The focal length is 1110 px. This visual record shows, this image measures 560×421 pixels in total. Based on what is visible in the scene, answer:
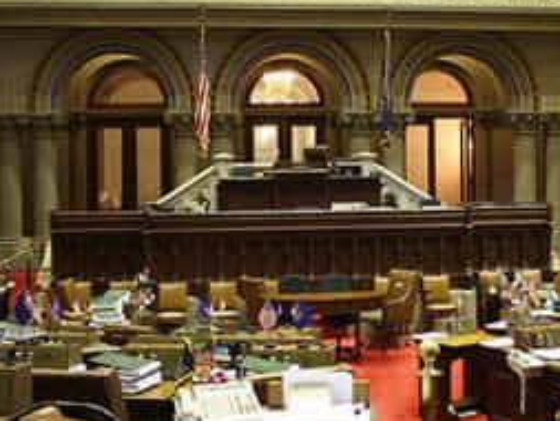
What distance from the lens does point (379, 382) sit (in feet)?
32.6

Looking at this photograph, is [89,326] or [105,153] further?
[105,153]

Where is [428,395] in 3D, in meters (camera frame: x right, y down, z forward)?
(0.57, 0.71, 4.24)

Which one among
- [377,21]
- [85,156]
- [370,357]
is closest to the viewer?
[370,357]

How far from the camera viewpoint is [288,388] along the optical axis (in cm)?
432

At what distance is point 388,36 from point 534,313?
11.3 meters

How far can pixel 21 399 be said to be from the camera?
428 cm

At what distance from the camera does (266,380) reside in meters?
4.58

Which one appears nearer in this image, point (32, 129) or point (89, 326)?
point (89, 326)

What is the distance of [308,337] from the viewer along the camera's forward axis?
6.32 meters

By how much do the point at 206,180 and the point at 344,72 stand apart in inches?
182

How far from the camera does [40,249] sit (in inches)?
761

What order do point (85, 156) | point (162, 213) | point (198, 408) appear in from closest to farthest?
point (198, 408)
point (162, 213)
point (85, 156)

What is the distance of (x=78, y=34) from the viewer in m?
19.6

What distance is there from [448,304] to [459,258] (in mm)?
2858

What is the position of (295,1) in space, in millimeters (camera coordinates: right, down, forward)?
(259, -3458, 18340)

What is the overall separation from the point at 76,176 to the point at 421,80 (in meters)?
7.28

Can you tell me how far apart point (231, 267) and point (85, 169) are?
8.87 m

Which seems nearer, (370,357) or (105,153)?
(370,357)

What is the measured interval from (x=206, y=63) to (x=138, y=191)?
170 inches

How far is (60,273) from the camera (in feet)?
46.9

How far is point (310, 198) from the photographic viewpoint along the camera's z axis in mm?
15602

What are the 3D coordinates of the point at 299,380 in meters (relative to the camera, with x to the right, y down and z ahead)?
(0.08, 0.66, 4.35)
